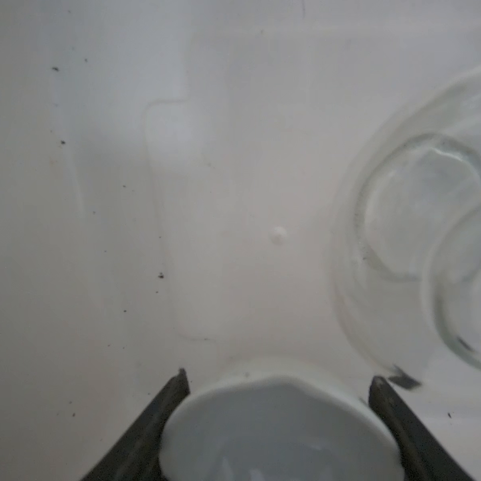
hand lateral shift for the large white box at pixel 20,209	10.6 cm left.
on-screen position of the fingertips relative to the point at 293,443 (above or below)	Above.
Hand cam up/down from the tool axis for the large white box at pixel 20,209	Up.
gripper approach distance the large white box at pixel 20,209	4.5 cm.
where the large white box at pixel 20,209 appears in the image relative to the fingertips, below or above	Above.
